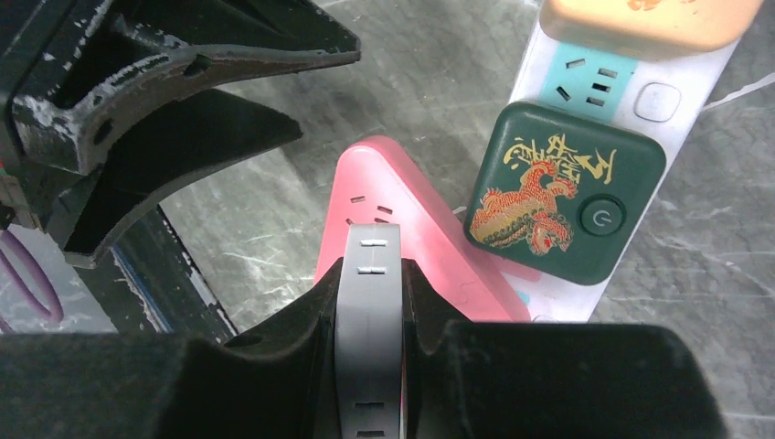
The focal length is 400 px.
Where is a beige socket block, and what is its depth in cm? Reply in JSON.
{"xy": [647, 29], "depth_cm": 11.6}
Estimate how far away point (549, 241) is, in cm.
14.4
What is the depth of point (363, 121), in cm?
24.0
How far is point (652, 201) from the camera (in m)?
0.211
